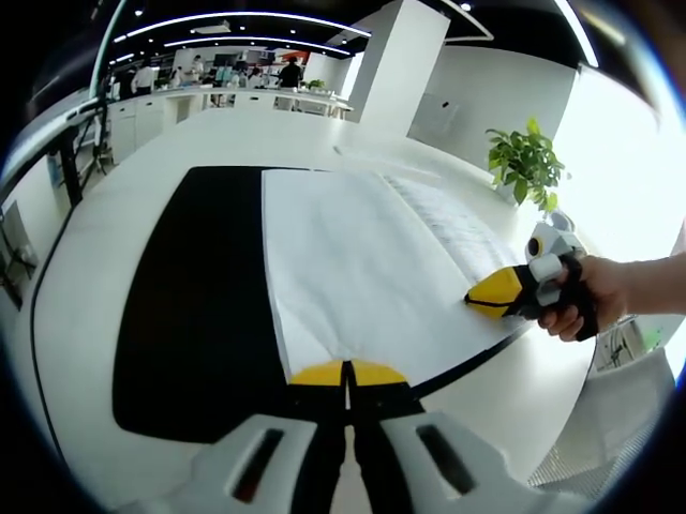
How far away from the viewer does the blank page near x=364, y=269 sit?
about 185 millimeters
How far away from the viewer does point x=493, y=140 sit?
about 712 millimeters
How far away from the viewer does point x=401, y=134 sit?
about 2748 millimeters
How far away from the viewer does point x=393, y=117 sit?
about 2523 millimeters
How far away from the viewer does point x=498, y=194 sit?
about 741 millimeters
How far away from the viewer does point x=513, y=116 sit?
about 1707 millimeters
